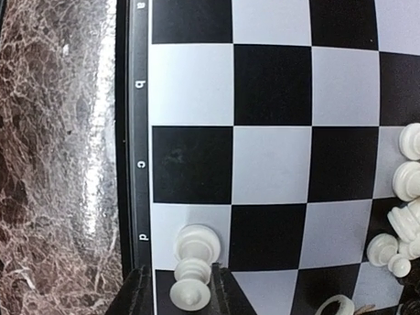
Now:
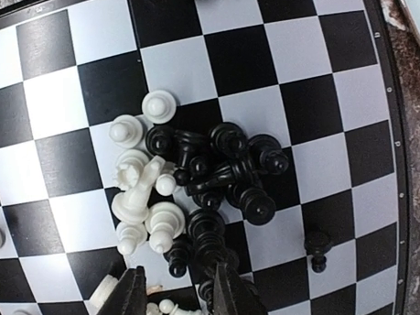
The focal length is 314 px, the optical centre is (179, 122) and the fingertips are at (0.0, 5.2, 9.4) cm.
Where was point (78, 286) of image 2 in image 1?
[292, 306]
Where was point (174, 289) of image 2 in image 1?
[382, 309]
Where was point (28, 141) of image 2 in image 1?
[304, 126]
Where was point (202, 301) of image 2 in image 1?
out of view
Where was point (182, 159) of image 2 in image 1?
out of view
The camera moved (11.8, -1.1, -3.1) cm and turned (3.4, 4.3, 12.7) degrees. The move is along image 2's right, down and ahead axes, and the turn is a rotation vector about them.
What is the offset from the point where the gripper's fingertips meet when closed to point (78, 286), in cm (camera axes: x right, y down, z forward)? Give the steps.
In image 1: (292, 306)
Lens distortion: too large to triangulate
Estimated depth ≈ 15.3 cm
Right of the camera ≈ -5.6 cm
Down from the camera ≈ 9.1 cm
From the fingertips = (right, down, depth) - fingertips = (-5.6, 9.1, 15.3) - (0.0, 5.2, 9.4) = (-5.6, 3.9, 5.9) cm
Would the fingertips close on that exact spot? no
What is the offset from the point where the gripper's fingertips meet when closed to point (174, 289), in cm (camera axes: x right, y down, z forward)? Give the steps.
In image 1: (382, 309)
Lens distortion: too large to triangulate
Estimated depth ≈ 15.3 cm
Right of the camera ≈ -0.3 cm
Down from the camera ≈ 9.0 cm
From the fingertips = (right, down, depth) - fingertips = (-0.3, 9.0, 15.3) - (0.0, 5.2, 9.4) = (-0.3, 3.8, 5.9) cm
Would the fingertips close on that exact spot? no
